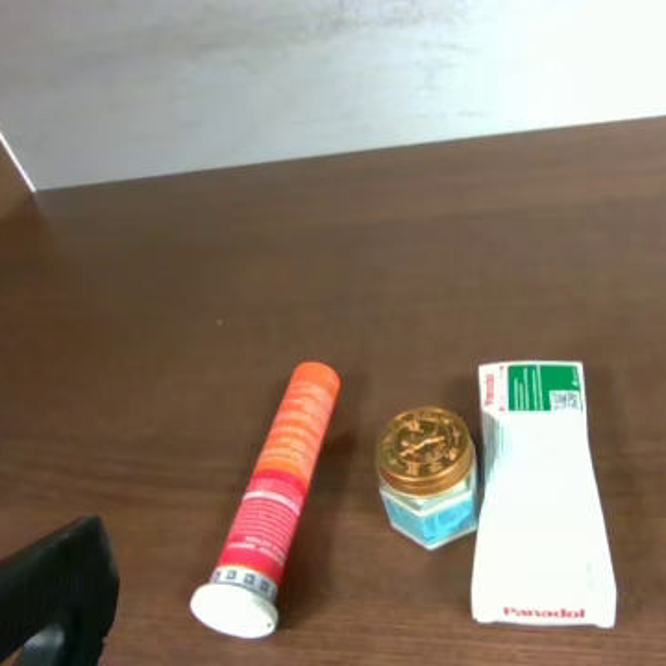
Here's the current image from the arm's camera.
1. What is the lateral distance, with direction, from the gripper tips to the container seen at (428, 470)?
Approximately 0.8 centimetres right.
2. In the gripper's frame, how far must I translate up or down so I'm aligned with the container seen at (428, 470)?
It's 8.0 centimetres down.
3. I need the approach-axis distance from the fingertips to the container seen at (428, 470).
Roughly 11.8 centimetres.
